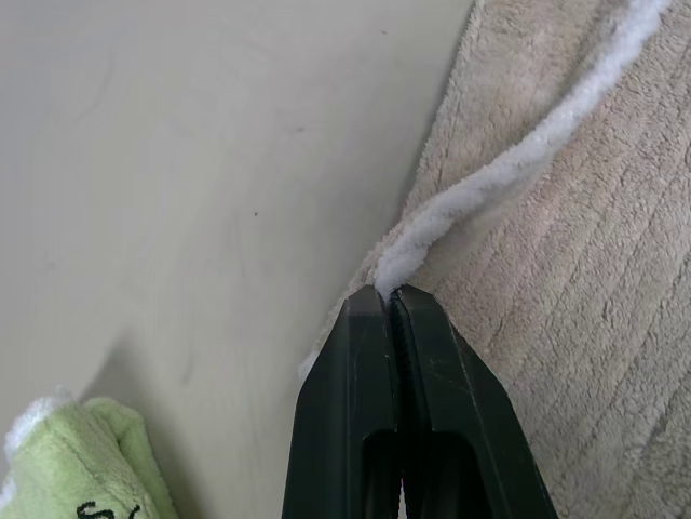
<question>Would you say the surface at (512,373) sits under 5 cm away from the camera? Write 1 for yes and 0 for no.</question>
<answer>0</answer>
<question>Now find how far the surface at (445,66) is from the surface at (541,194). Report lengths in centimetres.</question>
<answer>around 6.8 cm</answer>
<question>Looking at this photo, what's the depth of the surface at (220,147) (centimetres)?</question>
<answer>around 22.1 cm</answer>
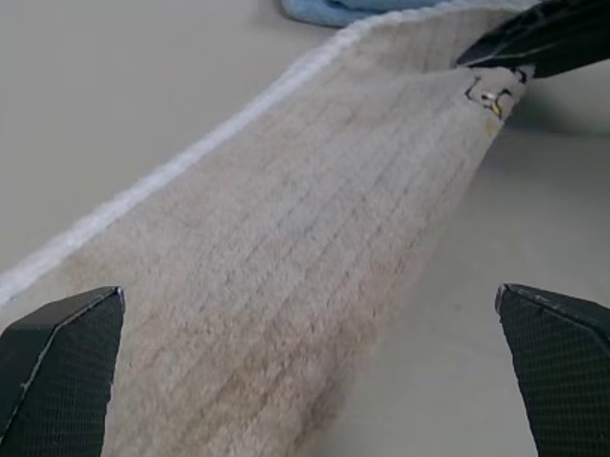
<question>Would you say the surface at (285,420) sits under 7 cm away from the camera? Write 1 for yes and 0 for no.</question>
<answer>0</answer>
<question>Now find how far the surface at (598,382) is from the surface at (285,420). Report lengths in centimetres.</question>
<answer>around 7.3 cm</answer>
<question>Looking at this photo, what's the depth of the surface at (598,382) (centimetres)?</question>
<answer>around 7.6 cm</answer>
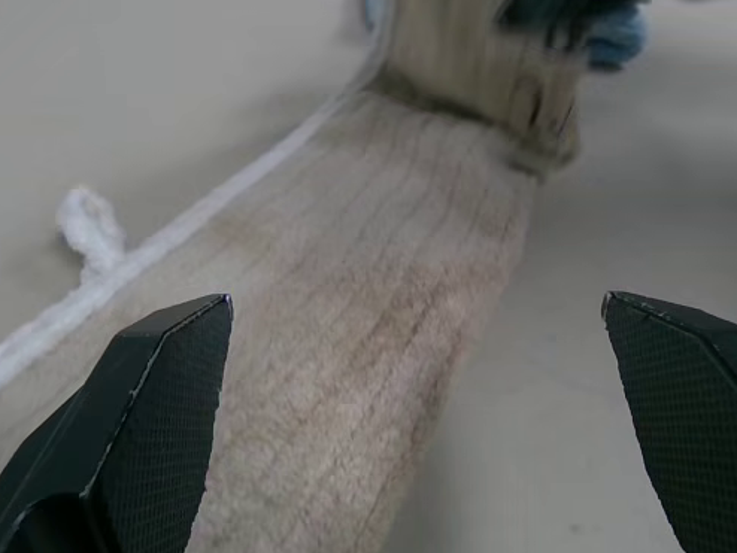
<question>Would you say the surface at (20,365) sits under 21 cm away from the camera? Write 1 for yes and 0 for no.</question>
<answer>1</answer>
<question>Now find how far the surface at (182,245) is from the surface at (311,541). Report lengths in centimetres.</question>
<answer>around 10.0 cm</answer>
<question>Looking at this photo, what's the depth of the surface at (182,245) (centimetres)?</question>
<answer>around 18.3 cm</answer>
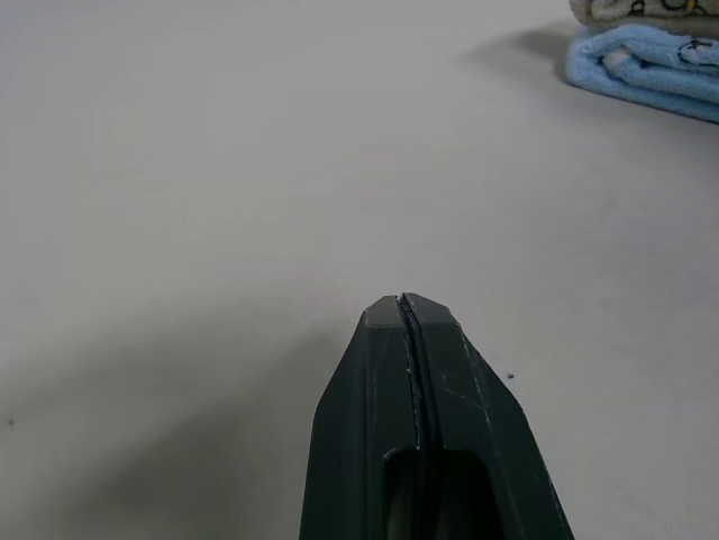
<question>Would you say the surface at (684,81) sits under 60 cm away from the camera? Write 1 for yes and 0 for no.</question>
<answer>1</answer>
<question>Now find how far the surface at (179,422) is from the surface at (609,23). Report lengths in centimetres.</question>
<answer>around 32.7 cm</answer>
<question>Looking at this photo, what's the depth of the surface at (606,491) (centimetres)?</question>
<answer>around 10.6 cm</answer>
